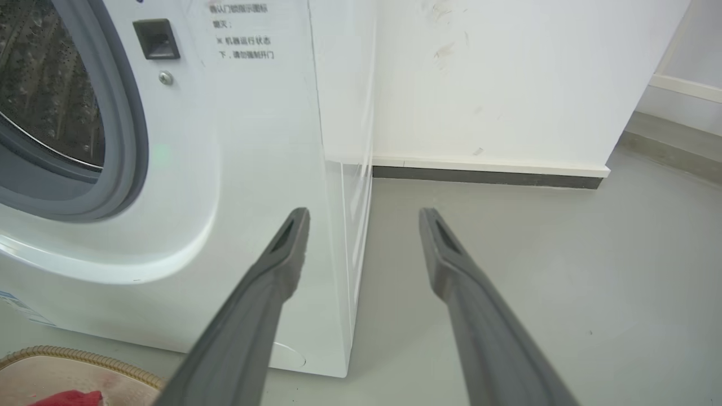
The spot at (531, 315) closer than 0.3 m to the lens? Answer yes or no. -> no
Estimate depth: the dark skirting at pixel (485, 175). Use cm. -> 83.2 cm
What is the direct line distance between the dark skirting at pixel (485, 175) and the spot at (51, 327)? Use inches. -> 42.6 in
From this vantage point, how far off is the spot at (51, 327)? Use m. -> 0.512 m
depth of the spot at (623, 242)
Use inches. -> 25.7 in
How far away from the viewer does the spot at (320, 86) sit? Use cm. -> 16.0 cm
